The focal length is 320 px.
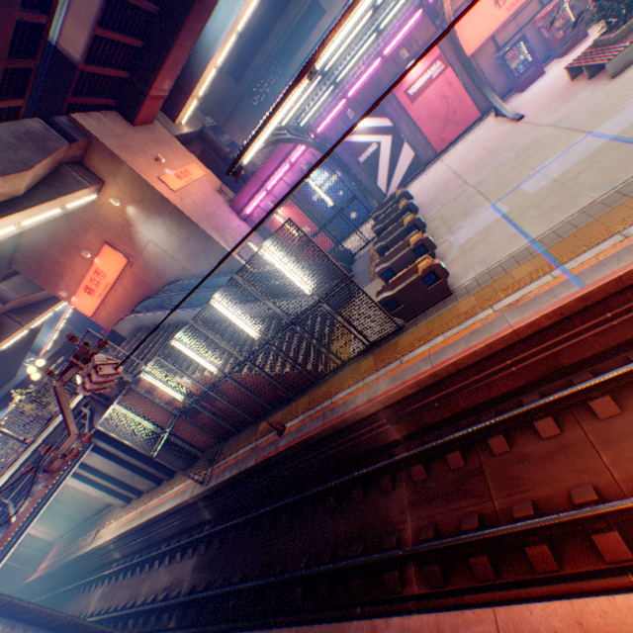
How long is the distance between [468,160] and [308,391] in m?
13.0

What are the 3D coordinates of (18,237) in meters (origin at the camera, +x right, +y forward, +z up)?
(-19.01, 20.17, 5.01)

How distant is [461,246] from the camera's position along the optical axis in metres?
10.6

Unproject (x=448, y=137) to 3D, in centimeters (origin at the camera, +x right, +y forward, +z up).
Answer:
(737, 1767, 997)

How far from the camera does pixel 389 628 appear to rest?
503 cm

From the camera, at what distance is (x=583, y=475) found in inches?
216

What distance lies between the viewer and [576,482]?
18.0 ft

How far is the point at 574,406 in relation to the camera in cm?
625

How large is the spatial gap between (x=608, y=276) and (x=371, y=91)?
1588cm

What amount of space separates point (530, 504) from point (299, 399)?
788 centimetres

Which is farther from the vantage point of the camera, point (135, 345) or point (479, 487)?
point (135, 345)

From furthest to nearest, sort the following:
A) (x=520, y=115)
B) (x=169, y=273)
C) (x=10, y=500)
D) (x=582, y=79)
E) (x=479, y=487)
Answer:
(x=169, y=273), (x=520, y=115), (x=582, y=79), (x=10, y=500), (x=479, y=487)

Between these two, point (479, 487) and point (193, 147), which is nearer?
point (479, 487)

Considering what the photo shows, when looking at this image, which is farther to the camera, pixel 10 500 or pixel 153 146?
pixel 153 146

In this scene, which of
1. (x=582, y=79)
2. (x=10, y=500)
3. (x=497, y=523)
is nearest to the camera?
(x=497, y=523)

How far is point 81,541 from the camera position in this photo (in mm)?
22172

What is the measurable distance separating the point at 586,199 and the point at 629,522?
23.0ft

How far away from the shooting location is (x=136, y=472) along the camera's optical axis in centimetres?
1706

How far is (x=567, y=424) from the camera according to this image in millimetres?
6141

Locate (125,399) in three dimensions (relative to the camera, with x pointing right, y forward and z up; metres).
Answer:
(-8.65, 14.30, -3.73)

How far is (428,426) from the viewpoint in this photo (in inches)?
339

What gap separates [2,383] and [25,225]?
33.7m

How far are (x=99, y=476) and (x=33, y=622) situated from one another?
38.4 feet
